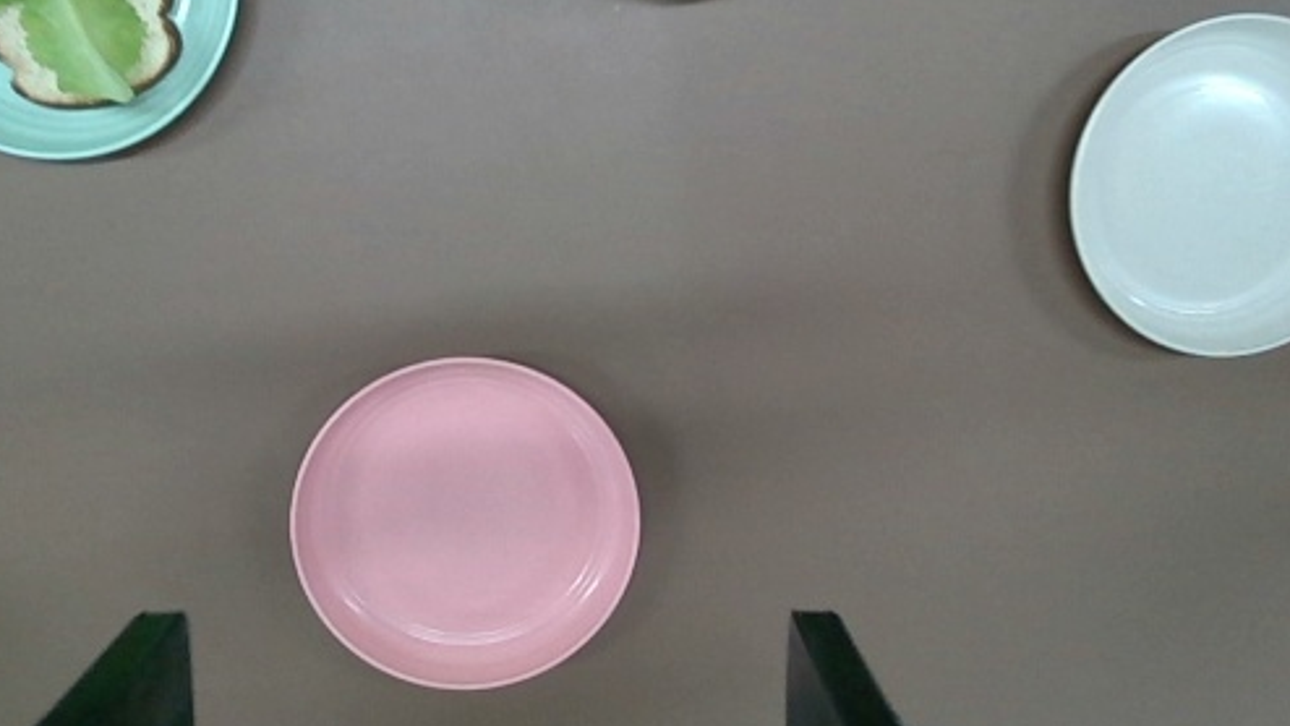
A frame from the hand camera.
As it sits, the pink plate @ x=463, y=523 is 1.8 centimetres tall.
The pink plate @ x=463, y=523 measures 19.6 centimetres across.
